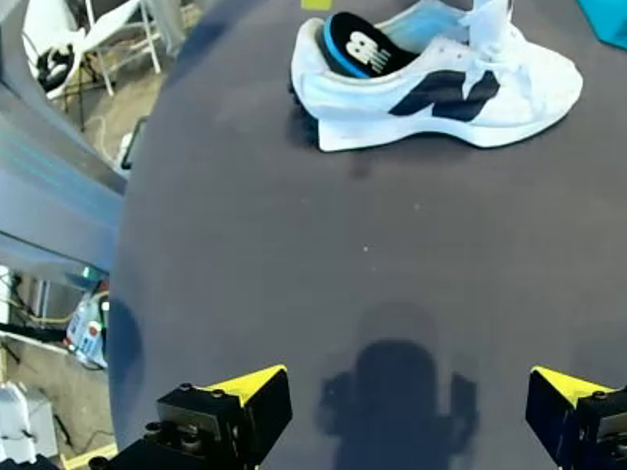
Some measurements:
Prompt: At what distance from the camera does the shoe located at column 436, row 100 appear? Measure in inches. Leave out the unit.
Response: 9.7

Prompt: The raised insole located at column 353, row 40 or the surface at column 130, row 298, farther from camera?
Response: surface at column 130, row 298

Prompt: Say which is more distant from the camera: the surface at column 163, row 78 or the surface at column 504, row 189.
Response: surface at column 163, row 78

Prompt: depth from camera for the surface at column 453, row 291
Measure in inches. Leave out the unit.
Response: 10.1

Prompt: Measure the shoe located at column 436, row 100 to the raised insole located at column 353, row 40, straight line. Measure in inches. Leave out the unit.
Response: 3.4

